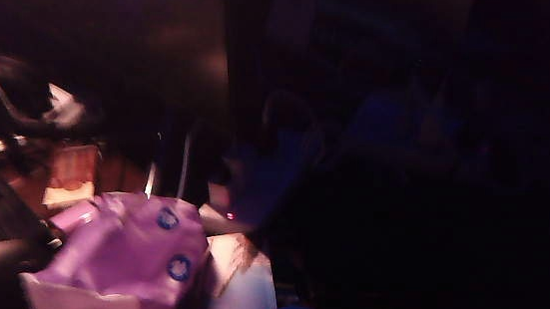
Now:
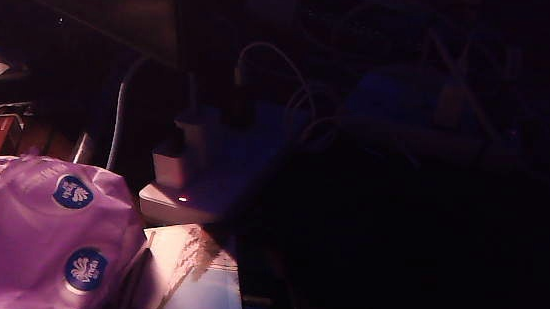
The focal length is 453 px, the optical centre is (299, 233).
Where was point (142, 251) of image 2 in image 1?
[206, 253]
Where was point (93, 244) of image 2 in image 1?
[182, 251]
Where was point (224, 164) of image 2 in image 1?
[257, 186]
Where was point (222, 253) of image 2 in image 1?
[259, 253]
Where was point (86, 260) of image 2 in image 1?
[178, 262]
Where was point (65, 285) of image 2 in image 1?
[168, 278]
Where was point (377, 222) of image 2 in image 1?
[372, 227]
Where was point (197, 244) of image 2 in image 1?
[242, 247]
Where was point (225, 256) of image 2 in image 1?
[262, 255]
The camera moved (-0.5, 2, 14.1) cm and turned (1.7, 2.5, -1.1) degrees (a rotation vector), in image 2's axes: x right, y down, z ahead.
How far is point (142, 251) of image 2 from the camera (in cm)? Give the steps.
Match in image 1: (206, 253)
Lens distortion: small
Without the rotation = (206, 253) rotated by (-1.7, -2.5, 1.1) degrees = (185, 265)
Disparity in x = 185 - 142 = 43 px
Pixels from centre = 185 - 299 = -114 px
Depth = (focal length × move right - pixels from centre × move ahead) / disparity = (453 × (-0.5) - (-114) × 14.1) / 43 = (-226.5 - (-1607.4)) / 43 = 1380.9 / 43 = 32.1 cm
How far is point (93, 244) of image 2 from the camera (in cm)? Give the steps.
Match in image 1: (182, 251)
Lens distortion: small
Without the rotation = (182, 251) rotated by (-1.7, -2.5, 1.1) degrees = (160, 262)
Disparity in x = 160 - 93 = 67 px
Pixels from centre = 160 - 299 = -139 px
Depth = (focal length × move right - pixels from centre × move ahead) / disparity = (453 × (-0.5) - (-139) × 14.1) / 67 = (-226.5 - (-1959.9)) / 67 = 1733.4 / 67 = 25.9 cm
